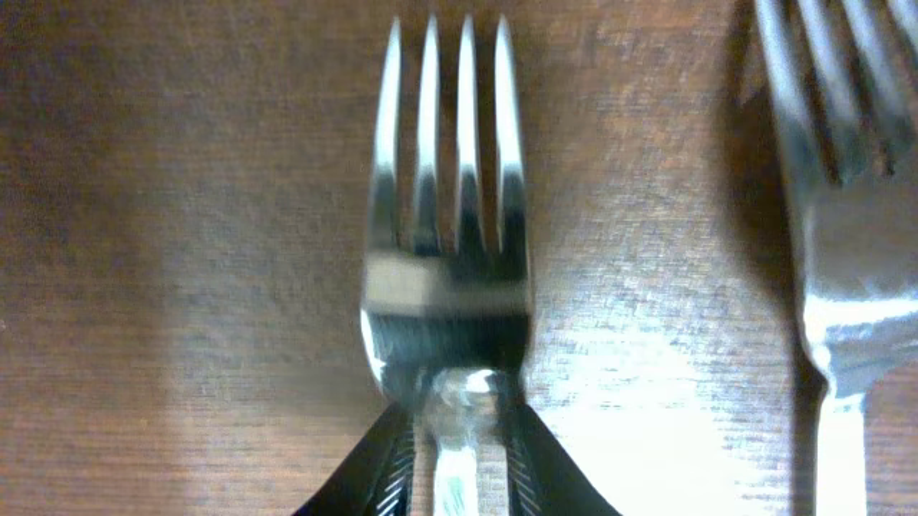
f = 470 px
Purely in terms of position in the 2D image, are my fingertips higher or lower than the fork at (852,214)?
The fingertips are lower in the 2D image.

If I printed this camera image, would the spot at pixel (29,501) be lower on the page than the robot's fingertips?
Yes.

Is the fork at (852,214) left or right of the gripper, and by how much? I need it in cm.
Roughly 5.6 cm right.

